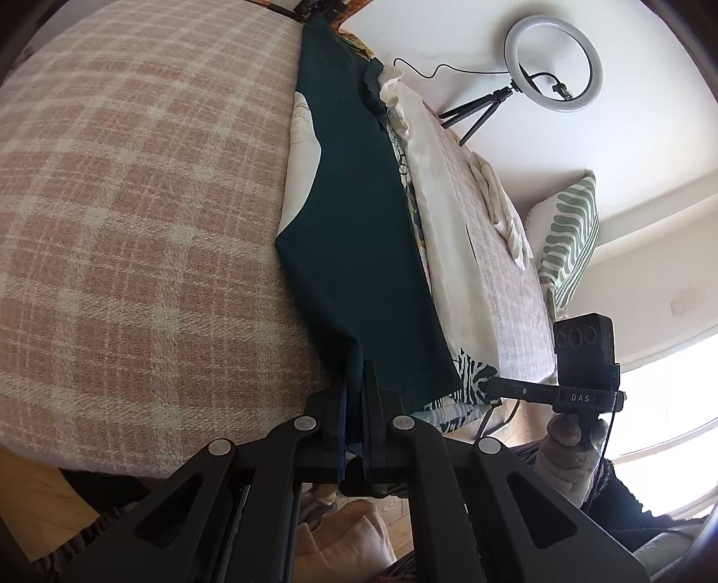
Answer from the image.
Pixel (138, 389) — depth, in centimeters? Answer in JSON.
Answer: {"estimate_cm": 7.2}
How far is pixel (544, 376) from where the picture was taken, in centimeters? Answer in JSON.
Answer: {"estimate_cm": 47.1}
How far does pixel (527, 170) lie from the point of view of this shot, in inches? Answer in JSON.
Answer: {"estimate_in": 26.6}
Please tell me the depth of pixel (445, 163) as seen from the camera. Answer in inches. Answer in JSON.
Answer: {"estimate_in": 13.3}
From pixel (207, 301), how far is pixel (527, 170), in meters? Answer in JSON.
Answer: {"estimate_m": 0.926}
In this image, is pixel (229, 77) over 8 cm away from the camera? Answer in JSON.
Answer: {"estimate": true}
